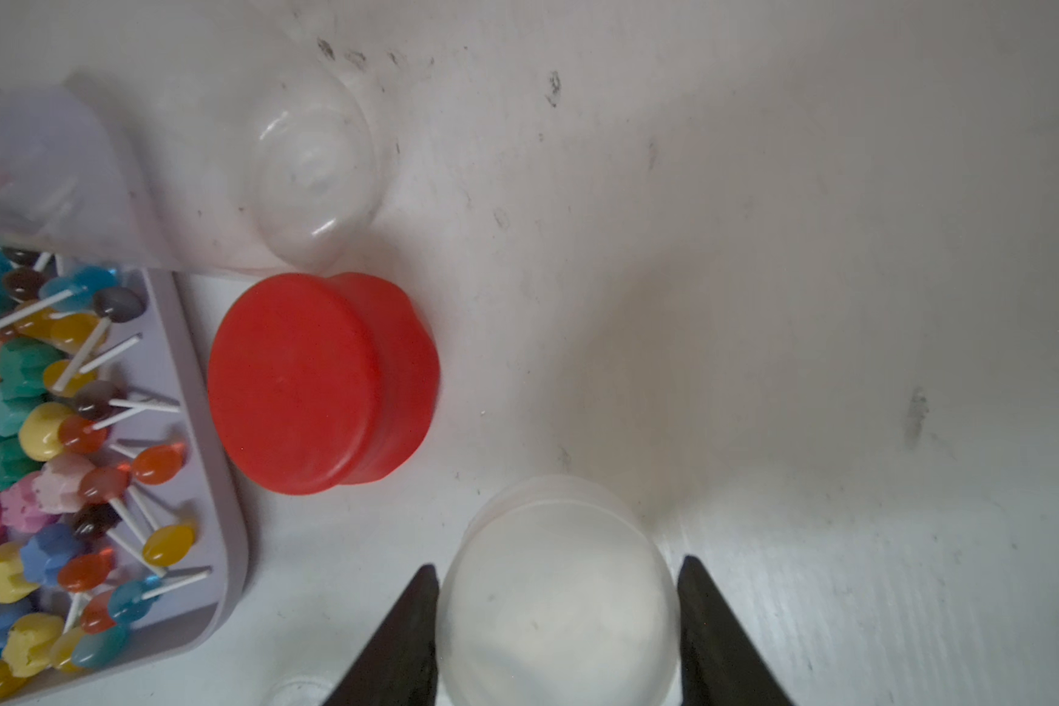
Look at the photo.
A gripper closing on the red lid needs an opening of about 7.3 cm.
